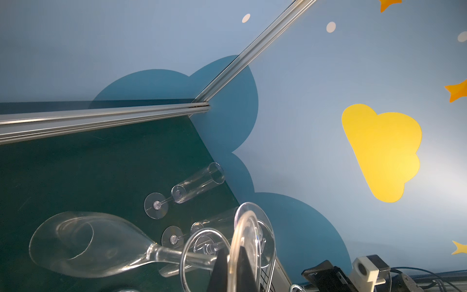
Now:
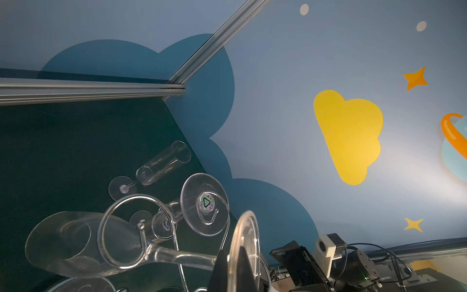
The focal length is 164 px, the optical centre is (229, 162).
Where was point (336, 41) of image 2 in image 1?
[366, 55]
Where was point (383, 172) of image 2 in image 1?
[423, 190]
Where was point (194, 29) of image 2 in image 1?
[222, 53]
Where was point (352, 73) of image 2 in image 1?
[384, 86]
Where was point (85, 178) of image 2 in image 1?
[124, 196]
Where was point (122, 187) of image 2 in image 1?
[155, 203]
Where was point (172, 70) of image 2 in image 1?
[198, 90]
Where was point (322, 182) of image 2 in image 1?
[352, 199]
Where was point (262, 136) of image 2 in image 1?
[286, 151]
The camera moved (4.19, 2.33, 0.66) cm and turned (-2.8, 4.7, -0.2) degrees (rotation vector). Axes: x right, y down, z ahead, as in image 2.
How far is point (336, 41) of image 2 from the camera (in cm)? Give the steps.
In image 1: (366, 55)
Lens distortion: small, but non-square pixels can throw off triangulation
Depth ≈ 50.3 cm
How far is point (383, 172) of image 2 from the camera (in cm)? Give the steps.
In image 1: (423, 190)
Lens distortion: small
Without the rotation = (423, 190) rotated by (2.8, -4.7, 0.2) degrees = (392, 180)
Shift in x = 392 - 383 = 9 px, too small to triangulate
Depth ≈ 59.4 cm
